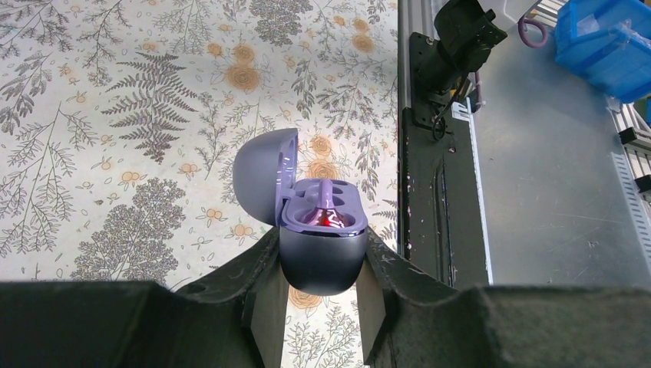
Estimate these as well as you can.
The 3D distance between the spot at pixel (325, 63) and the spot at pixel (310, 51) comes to 0.029 metres.
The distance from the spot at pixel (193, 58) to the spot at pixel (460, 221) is 0.429 metres.
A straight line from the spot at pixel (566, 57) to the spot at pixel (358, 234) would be 0.828 metres long.
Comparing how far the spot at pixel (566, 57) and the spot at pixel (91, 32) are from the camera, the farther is the spot at pixel (566, 57).
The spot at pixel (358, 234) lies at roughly 0.097 metres from the camera.
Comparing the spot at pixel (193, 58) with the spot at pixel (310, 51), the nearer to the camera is the spot at pixel (193, 58).
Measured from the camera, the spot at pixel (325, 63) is 0.505 metres away.
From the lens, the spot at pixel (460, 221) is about 0.466 metres away.
